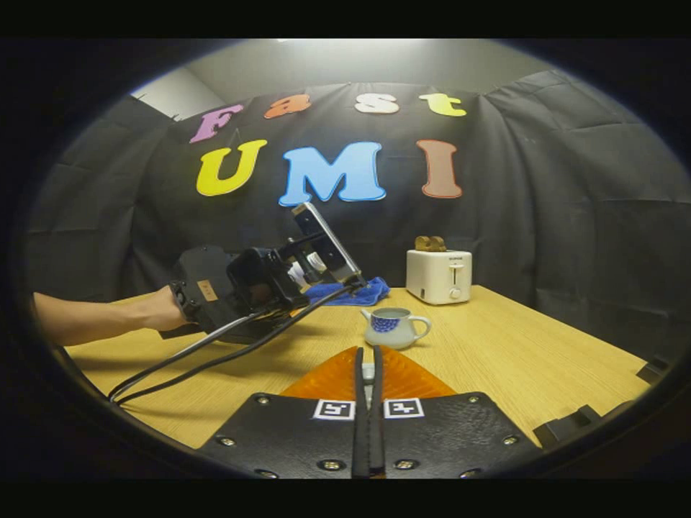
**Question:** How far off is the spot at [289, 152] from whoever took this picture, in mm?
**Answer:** 716 mm, roughly.

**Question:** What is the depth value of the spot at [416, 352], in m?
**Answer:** Close to 0.296 m.

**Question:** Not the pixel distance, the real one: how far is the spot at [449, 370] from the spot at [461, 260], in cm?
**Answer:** Around 36.8 cm.

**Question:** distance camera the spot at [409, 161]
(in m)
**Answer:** It's about 0.709 m away.

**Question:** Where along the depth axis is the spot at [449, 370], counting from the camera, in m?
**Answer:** 0.231 m, roughly.

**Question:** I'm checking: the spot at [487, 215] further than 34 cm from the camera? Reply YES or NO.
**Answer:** YES

